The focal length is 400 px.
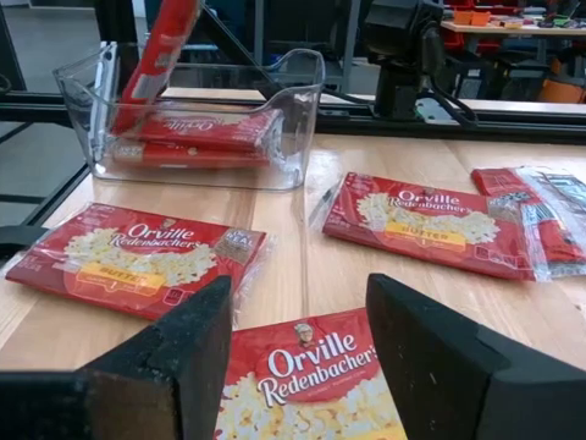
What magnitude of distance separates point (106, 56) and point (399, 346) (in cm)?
49.3

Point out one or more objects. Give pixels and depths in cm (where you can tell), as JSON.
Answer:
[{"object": "picture-up packet", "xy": [309, 391], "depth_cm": 20.0}, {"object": "clear plastic bin", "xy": [283, 122]}]

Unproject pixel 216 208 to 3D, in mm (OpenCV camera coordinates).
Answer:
(-72, -11, 363)

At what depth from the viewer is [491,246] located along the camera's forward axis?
0.317 m

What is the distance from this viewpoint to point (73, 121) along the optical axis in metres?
0.376

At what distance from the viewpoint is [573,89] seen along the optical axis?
246.3cm

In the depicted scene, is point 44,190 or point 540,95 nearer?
point 44,190

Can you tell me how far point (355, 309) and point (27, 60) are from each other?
414.0 cm

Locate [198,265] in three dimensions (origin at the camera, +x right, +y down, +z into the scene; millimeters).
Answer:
(-67, 32, 272)

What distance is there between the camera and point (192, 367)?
2.53 inches

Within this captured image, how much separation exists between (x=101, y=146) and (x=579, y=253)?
16.83 inches

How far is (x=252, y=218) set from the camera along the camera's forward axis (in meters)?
0.352

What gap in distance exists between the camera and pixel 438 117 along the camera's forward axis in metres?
0.536

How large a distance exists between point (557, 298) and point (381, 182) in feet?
0.551

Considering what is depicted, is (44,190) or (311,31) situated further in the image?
(311,31)

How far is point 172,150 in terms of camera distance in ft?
1.283

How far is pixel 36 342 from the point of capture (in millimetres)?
226

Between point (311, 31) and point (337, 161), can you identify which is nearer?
point (337, 161)
